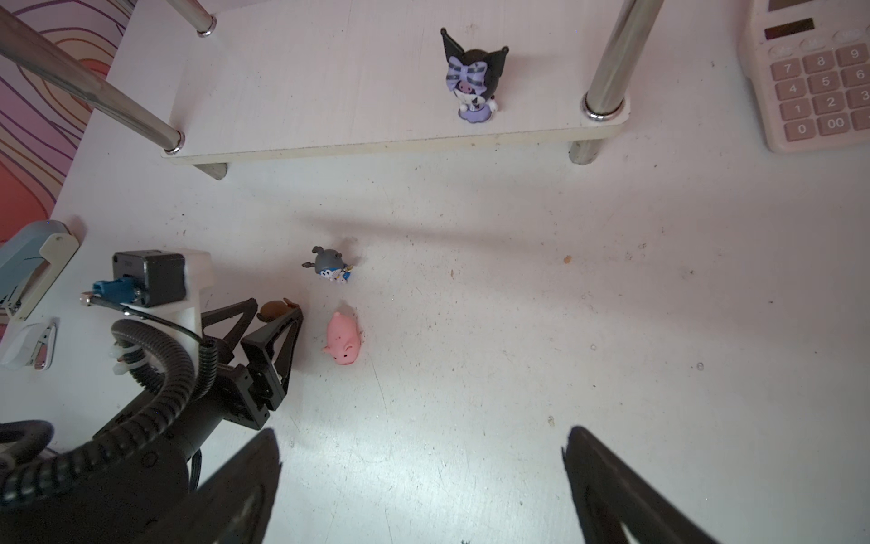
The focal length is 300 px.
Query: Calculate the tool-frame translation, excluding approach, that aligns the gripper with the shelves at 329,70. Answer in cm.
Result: 10.3 left, 12.2 up
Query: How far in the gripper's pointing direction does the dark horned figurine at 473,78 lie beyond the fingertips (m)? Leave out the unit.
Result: 0.199
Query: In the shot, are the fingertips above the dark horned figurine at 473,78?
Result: no
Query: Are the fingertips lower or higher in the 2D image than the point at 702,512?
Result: higher
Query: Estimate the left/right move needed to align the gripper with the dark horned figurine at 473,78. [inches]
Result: 1.5 right
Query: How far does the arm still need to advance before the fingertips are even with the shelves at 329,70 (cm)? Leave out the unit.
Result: 32.9
